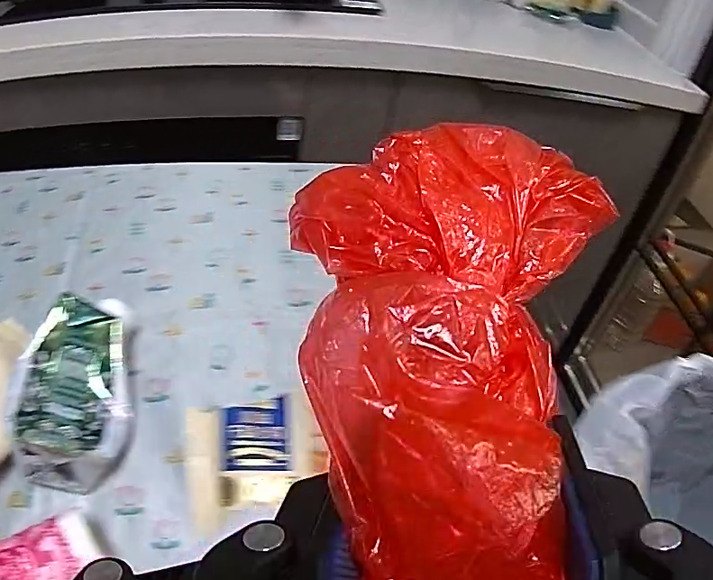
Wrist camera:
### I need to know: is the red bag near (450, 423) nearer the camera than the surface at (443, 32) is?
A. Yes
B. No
A. Yes

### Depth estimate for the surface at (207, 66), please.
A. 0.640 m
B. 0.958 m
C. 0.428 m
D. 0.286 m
A. 0.640 m

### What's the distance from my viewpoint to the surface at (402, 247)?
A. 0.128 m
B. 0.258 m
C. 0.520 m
A. 0.128 m

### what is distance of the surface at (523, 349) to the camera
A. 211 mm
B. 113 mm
B. 113 mm

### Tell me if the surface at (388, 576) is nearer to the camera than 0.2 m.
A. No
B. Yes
B. Yes

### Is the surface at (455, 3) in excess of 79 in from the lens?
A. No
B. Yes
A. No

